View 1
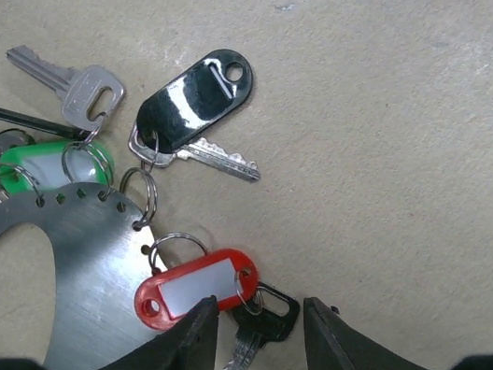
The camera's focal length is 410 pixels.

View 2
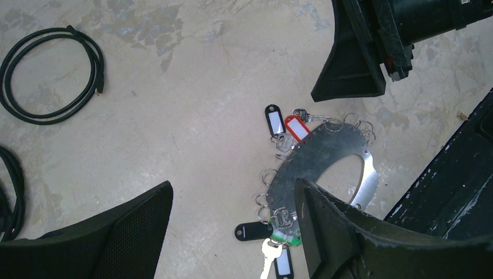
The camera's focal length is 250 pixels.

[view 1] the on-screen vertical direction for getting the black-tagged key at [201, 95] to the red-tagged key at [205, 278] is down
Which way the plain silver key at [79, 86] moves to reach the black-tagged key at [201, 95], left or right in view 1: right.
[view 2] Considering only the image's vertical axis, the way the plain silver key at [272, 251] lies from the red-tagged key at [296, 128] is down.
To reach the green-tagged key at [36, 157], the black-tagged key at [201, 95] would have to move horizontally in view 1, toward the left.
